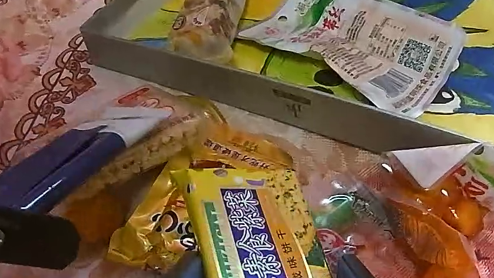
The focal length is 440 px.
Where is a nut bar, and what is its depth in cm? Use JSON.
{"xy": [207, 16], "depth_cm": 29.6}
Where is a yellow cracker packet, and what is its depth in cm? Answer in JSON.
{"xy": [259, 241], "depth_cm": 14.5}
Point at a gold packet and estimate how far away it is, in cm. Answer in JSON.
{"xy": [149, 228], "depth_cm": 21.6}
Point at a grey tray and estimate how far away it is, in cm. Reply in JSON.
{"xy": [295, 105], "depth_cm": 25.0}
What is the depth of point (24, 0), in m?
0.389
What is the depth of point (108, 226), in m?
0.223
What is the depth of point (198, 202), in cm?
15.0
